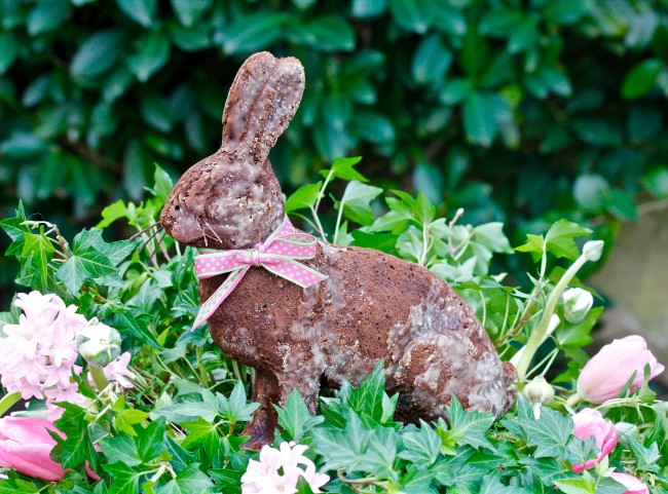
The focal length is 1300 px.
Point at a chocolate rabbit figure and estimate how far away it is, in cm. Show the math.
Pixel: (330, 305)
Edge pixels: (210, 157), (441, 416)
Apparent size = √((441 − 210)² + (416 − 157)²) = 347 px
Real size ≈ 23.8 cm
Distance = focal length × real size ÷ apparent size = 1300 × 23.8 ÷ 347 = 89.2 cm
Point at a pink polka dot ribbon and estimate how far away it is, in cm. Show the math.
Pixel: (258, 257)
Edge pixels: (198, 277), (317, 243)
Apparent size = √((317 − 198)² + (277 − 243)²) = 124 px
Real size ≈ 8.3 cm
Distance = focal length × real size ÷ apparent size = 1300 × 8.3 ÷ 124 = 87.0 cm
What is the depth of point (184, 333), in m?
0.968
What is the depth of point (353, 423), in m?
0.825
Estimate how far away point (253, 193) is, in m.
0.877
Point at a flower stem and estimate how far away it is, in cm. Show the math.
Pixel: (547, 317)
Edge pixels: (518, 378), (583, 254)
Apparent size = √((583 − 518)² + (378 − 254)²) = 140 px
Real size ≈ 10.9 cm
Distance = focal length × real size ÷ apparent size = 1300 × 10.9 ÷ 140 = 101.2 cm
